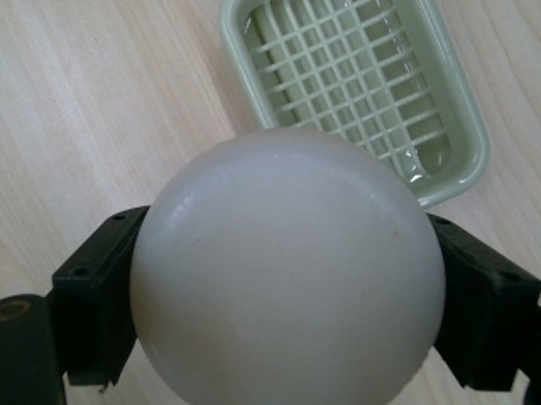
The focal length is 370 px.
How much distance separates the camera from the pale green soap dish near <360, 86>?
Answer:
17.6 cm.
Distance from camera: which is greater, the surface at <426, 151> or the surface at <349, 385>?
Answer:
The surface at <426, 151>.
Say the depth of the smooth off-white ball near <286, 269>.
Answer:
6.9 cm.
Find the depth of the surface at <344, 363>.
Answer:
7.2 cm.
Can you tell me which is farther away, the surface at <164, 167> or the surface at <308, 329>?
Answer:
The surface at <164, 167>.
